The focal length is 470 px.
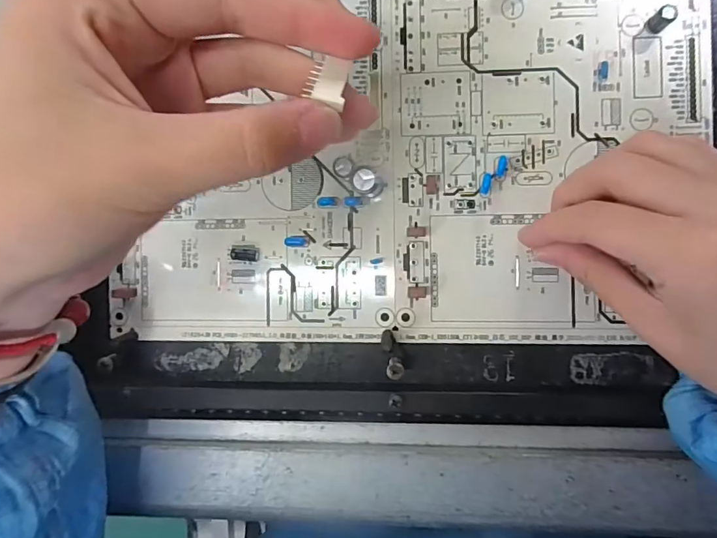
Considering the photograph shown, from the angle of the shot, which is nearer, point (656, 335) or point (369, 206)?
point (656, 335)

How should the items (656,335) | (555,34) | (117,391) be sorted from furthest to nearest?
1. (117,391)
2. (555,34)
3. (656,335)

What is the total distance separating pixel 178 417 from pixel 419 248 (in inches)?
5.83

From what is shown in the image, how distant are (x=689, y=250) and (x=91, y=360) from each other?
0.253 meters

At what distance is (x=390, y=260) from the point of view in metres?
0.221

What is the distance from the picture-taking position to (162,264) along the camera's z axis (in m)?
0.239

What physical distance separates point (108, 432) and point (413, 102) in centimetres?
21.3

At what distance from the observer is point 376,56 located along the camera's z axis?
8.43 inches

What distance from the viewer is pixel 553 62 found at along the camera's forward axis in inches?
8.00

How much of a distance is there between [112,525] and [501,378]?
14.42 inches

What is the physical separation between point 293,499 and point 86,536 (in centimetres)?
8.1

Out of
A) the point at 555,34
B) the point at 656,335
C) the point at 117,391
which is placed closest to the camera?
the point at 656,335

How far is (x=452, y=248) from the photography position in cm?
21.7

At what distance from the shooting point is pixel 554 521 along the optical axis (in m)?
0.212

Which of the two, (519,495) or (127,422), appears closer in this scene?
(519,495)

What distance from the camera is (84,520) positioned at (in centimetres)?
19.4

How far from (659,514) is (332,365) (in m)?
0.156

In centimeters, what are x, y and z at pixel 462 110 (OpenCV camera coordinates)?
(4.9, -7.5, 21.1)

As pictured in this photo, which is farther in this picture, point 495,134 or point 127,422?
point 127,422

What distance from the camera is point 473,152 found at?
0.695 ft

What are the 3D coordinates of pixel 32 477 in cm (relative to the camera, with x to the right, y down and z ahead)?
(-10.6, 6.7, 16.5)

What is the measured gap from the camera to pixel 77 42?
0.341ft

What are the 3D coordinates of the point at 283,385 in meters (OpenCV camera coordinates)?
(-0.036, 0.056, 0.236)
